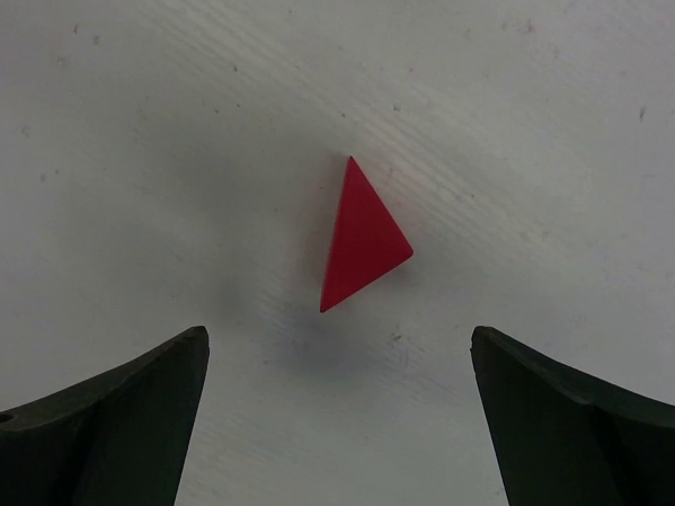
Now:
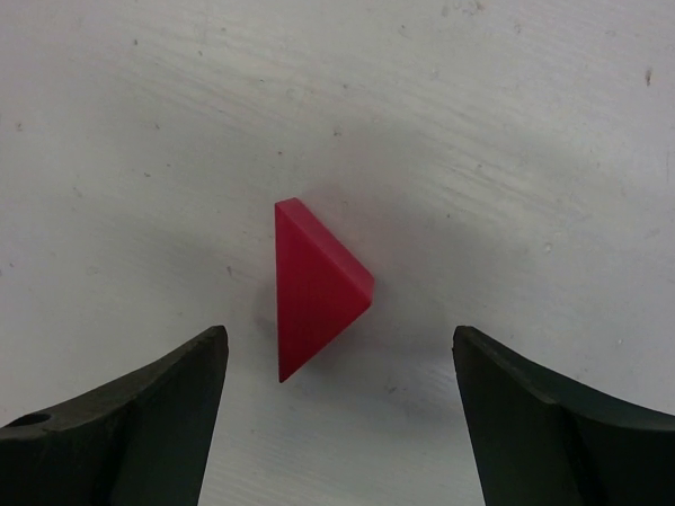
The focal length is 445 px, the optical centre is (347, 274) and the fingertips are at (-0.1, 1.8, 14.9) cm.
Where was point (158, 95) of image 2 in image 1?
[242, 40]
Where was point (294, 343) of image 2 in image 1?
[338, 280]
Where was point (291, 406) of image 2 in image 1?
[306, 340]
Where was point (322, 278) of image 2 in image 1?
[374, 228]
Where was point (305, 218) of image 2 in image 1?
[363, 176]
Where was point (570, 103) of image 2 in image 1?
[583, 123]
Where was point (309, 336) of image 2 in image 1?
[352, 276]
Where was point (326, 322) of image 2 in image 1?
[369, 266]
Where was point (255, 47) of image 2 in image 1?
[340, 19]
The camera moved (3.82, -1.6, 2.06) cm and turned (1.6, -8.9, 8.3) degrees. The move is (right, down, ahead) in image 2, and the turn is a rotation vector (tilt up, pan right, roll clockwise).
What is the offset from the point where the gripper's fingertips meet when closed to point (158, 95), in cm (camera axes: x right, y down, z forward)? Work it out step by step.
Match in image 1: (242, 40)
Lens distortion: small
With the camera's turn undone = (242, 40) rotated by (-1.6, 8.9, -8.3) degrees = (284, 74)
Shift in x = 284 - 158 = 126 px
Pixels from centre = 284 - 347 = -63 px
Depth = (focal length × move right - pixels from centre × move ahead) / shift = (445 × 3.82 - (-63) × 2.06) / 126 = (1699.9 - (-129.78)) / 126 = 1829.68 / 126 = 14.5 cm
Right of the camera = (x - centre x) × depth / focal length = (158 - 347) × 14.5 / 445 = -6.2 cm
Down from the camera = (y - centre y) × depth / focal length = (95 - 274) × 14.5 / 445 = -5.8 cm
Offset = (right, down, depth) - fingertips = (-6.2, -5.8, 14.5) - (-0.1, 1.8, 14.9) = (-6.1, -7.6, -0.4) cm
Between the fingers? no
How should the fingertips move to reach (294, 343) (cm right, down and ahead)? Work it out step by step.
Match in image 1: (338, 280)
Lens distortion: small
With the camera's turn undone = (338, 280) rotated by (-1.6, 8.9, -8.3) degrees = (409, 289)
Shift in x = 409 - 294 = 115 px
Pixels from centre = 409 - 347 = 62 px
Depth = (focal length × move right - pixels from centre × move ahead) / shift = (445 × 3.82 - 62 × 2.06) / 115 = (1699.9 - 127.72) / 115 = 1572.18 / 115 = 13.7 cm
Right of the camera = (x - centre x) × depth / focal length = (294 - 347) × 13.7 / 445 = -1.6 cm
Down from the camera = (y - centre y) × depth / focal length = (343 - 274) × 13.7 / 445 = 2.1 cm
Offset = (right, down, depth) - fingertips = (-1.6, 2.1, 13.7) - (-0.1, 1.8, 14.9) = (-1.5, 0.3, -1.2) cm
Between the fingers? yes
